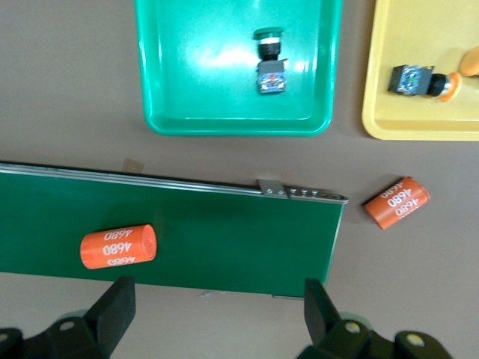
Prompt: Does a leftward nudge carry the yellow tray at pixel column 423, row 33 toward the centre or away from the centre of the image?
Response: Toward the centre.

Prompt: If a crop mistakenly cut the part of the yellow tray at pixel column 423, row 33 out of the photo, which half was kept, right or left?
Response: Left.

